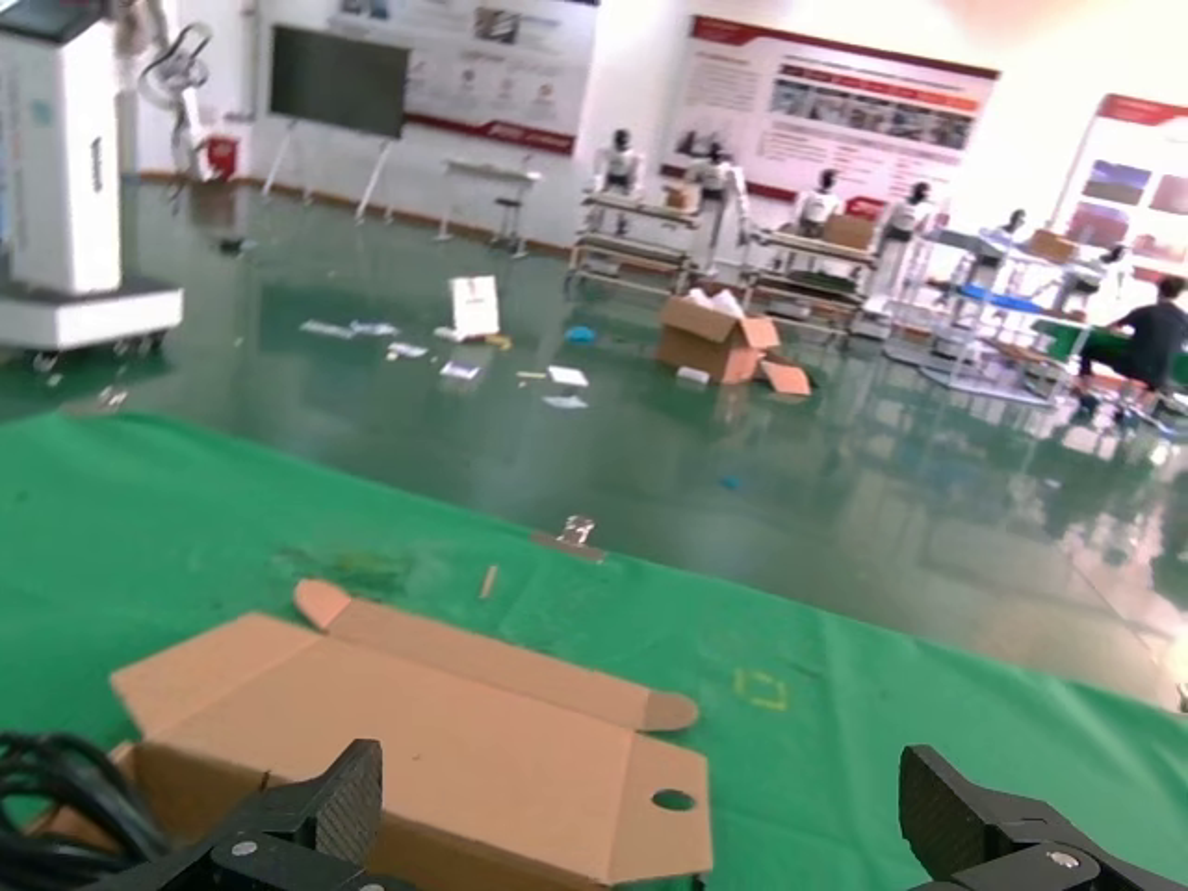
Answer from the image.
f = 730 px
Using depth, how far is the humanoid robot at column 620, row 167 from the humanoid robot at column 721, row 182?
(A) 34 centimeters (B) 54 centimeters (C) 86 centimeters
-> (C) 86 centimeters
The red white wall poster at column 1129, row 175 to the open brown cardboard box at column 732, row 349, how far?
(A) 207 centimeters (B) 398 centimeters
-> (B) 398 centimeters
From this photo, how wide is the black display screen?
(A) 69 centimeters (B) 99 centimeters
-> (A) 69 centimeters
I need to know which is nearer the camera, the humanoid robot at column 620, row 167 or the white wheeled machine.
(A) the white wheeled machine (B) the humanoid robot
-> (A) the white wheeled machine
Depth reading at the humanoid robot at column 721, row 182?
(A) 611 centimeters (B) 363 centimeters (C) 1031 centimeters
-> (A) 611 centimeters
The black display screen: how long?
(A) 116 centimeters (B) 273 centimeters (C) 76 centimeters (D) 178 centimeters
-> (A) 116 centimeters
